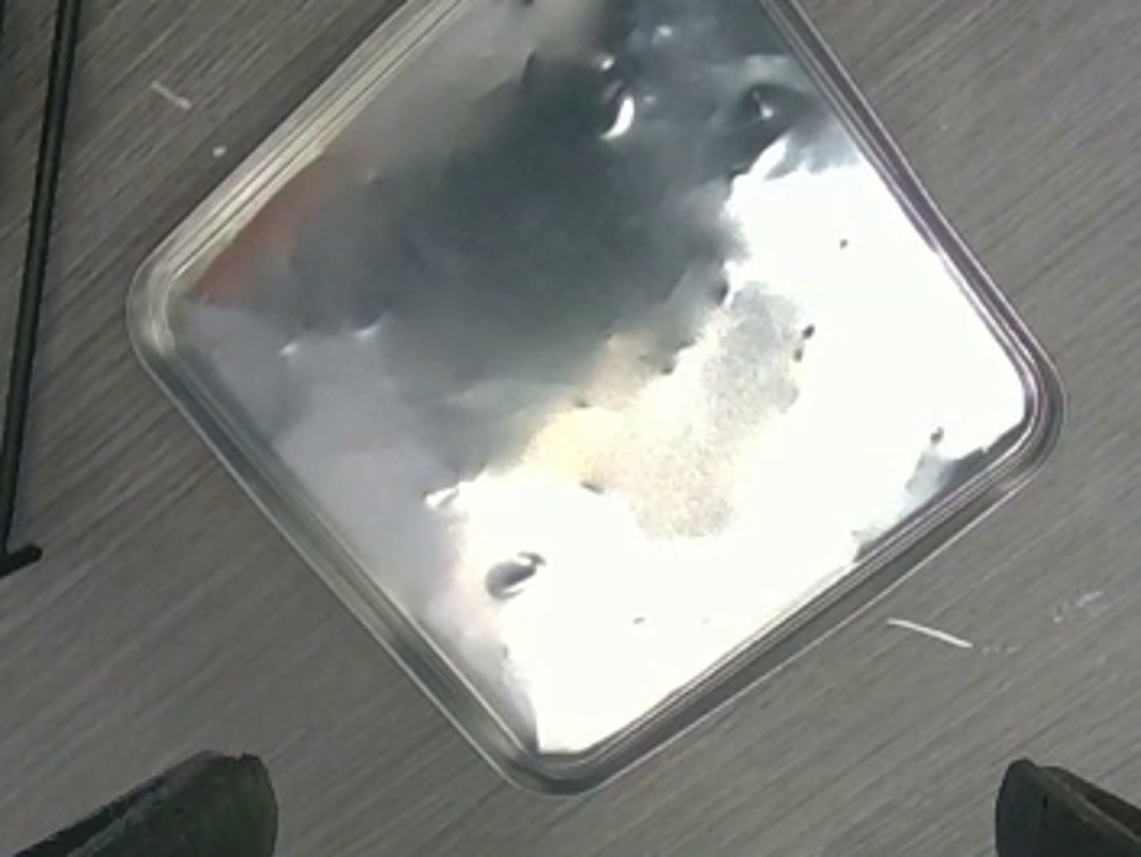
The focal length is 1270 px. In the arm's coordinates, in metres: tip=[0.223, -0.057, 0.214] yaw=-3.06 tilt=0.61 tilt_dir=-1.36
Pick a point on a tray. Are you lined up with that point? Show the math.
Tray: at (586, 337)
Spot straight below the gripper: (706, 487)
Offset right in the image ≈ -0.032 m
Offset up in the image ≈ 0.040 m
Image right, in the arm's axes = (cos(yaw), sin(yaw)) = (cos(-3.06), sin(-3.06)) = (-0.997, -0.082)
Image up, in the arm's axes = (-sin(yaw), cos(yaw)) = (0.082, -0.997)
Move = offset right × image right + offset up × image up = -0.032 × (-0.997, -0.082) + 0.040 × (0.082, -0.997) = (0.035, -0.037) m
New position = tip + move = (0.223, -0.057) + (0.035, -0.037) = (0.258, -0.094) m
Distance to move = √(0.035² + (-0.037)²) = 0.051 m
Lined up (within 0.02 m)? 0.051 ≥ 0.02, so no
